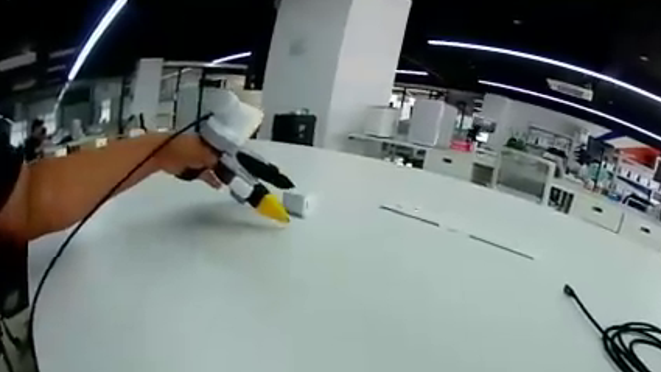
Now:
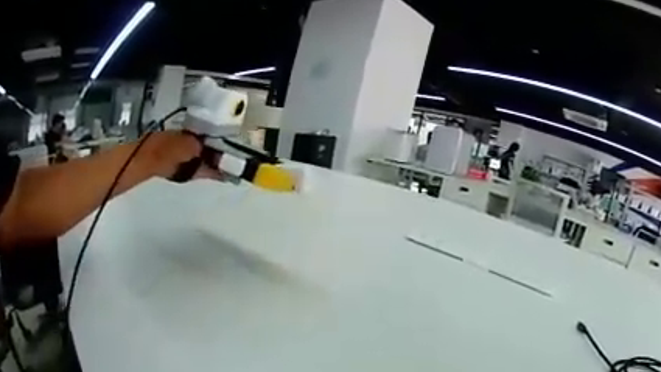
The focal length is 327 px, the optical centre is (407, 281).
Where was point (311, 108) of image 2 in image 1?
[290, 88]
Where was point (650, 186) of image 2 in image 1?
[639, 154]
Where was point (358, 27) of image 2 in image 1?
[334, 5]
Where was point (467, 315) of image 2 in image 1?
[440, 280]
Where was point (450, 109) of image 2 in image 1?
[432, 84]
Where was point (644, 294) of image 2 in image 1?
[637, 261]
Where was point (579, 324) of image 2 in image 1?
[566, 287]
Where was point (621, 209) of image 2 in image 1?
[609, 178]
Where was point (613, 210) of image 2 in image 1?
[602, 179]
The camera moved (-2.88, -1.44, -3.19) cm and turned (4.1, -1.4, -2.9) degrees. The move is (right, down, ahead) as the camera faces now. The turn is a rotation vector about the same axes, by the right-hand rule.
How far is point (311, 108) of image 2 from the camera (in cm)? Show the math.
In image 1: (290, 88)
Lens distortion: too large to triangulate
Estimated depth ≈ 271.2 cm
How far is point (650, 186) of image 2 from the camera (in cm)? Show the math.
In image 1: (639, 154)
Lens distortion: too large to triangulate
Estimated depth ≈ 489.0 cm
